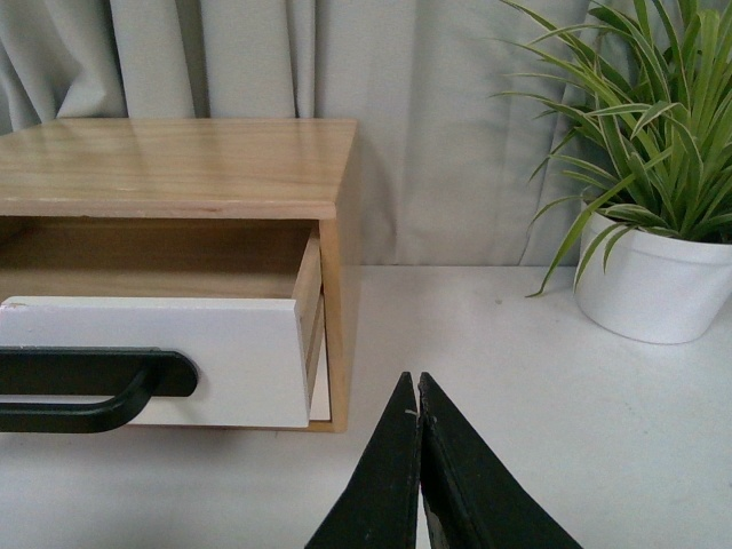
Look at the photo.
Between point (188, 380) and point (174, 81), the one that comes first in depth is point (188, 380).
Of point (239, 400) and point (323, 29), the lower depth value goes to point (239, 400).
Measured from the camera, point (137, 62) is 0.50 m away.
